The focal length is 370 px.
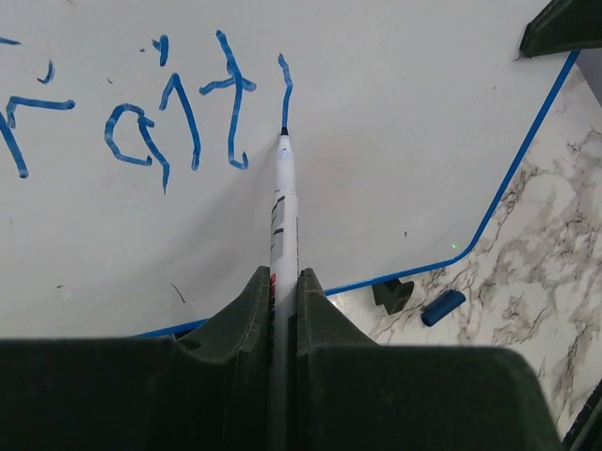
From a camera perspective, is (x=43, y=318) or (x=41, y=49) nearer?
(x=41, y=49)

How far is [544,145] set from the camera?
388 mm

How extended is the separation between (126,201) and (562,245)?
407 mm

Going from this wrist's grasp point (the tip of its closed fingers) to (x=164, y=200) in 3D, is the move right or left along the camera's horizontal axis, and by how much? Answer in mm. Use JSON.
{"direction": "left", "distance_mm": 52}

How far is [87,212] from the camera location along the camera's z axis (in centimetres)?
14.3

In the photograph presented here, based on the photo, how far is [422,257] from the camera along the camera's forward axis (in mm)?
258

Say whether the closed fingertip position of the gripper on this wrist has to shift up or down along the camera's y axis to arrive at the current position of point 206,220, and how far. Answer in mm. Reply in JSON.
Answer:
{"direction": "up", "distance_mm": 23}

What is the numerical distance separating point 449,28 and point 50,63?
0.484 ft

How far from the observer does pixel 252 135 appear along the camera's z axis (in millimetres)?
149

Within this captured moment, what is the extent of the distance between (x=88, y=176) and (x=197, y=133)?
0.138 ft

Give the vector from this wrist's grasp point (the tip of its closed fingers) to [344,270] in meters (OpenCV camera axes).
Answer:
(0.032, 0.007, 0.083)

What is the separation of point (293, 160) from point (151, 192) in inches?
2.31

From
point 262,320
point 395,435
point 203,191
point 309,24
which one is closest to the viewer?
point 395,435

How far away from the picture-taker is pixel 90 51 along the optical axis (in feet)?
0.362

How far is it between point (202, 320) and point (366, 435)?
7.75 inches

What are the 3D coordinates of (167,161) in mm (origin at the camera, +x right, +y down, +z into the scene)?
(-52, -27, 142)

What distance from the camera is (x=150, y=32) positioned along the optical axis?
0.372 feet

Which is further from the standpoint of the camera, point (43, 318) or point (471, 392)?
point (43, 318)

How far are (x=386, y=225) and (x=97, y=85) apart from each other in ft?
0.527

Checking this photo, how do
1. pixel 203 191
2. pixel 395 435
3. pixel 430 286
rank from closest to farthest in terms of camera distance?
pixel 395 435
pixel 203 191
pixel 430 286

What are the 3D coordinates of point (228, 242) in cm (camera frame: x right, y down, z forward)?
(-3.7, 0.6, 18.1)

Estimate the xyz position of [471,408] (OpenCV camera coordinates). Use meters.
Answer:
(0.014, 0.015, 0.031)

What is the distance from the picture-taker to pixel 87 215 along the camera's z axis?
5.65 inches

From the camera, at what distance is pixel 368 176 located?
0.188 m

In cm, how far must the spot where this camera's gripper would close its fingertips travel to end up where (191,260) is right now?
5.7

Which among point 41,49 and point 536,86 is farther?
point 536,86

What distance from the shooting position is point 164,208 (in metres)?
0.155
